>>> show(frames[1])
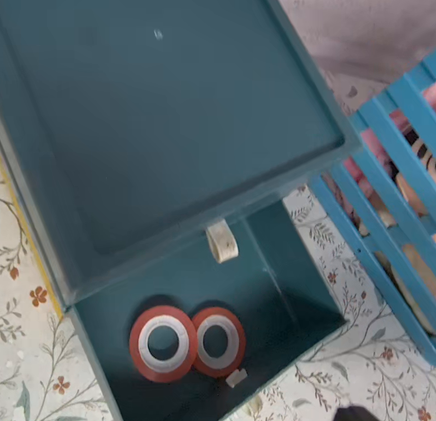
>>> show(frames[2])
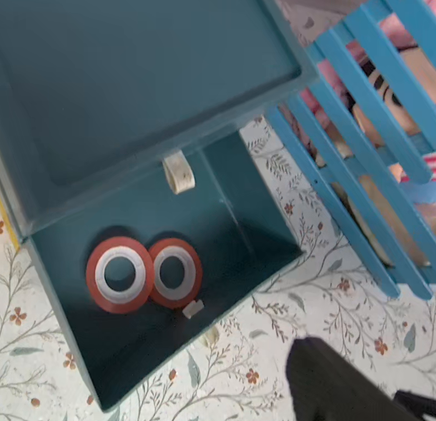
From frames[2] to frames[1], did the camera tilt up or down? Up
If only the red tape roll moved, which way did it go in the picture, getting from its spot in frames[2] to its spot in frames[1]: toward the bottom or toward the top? Toward the bottom
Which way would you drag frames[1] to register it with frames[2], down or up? Up
